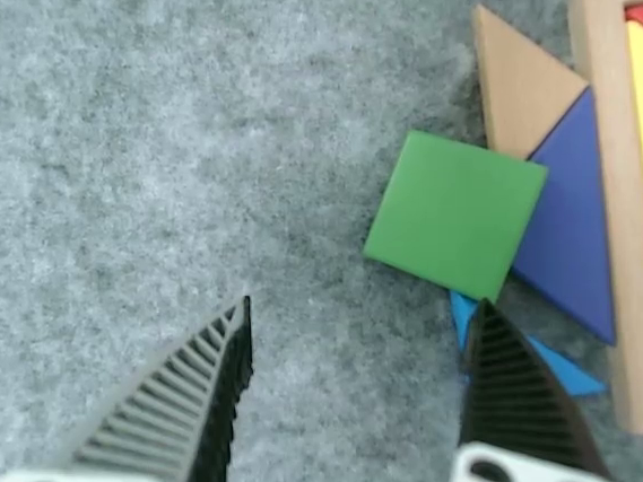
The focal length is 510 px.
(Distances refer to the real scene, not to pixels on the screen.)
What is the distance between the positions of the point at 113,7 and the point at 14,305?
8.9 cm

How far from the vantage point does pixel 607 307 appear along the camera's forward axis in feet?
0.438

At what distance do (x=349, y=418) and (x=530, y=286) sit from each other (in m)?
0.061

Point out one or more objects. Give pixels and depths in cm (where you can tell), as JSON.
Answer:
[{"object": "blue triangle", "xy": [554, 366]}, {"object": "green square", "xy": [454, 216], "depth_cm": 12.7}]

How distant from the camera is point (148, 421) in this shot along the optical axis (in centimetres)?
8.9

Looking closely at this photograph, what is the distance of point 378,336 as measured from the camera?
0.143 m

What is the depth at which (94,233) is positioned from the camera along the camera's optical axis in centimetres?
14.4

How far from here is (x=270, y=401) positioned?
14.5 centimetres

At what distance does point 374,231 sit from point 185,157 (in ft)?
0.185

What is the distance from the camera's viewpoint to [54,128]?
0.143 meters

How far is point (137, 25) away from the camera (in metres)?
0.140

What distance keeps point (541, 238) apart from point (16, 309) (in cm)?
14.6

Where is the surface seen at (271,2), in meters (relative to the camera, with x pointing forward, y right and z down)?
(0.136, -0.013, -0.063)

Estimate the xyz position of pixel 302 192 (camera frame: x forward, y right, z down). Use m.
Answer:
(0.141, -0.005, -0.013)

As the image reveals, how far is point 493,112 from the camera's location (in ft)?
0.438
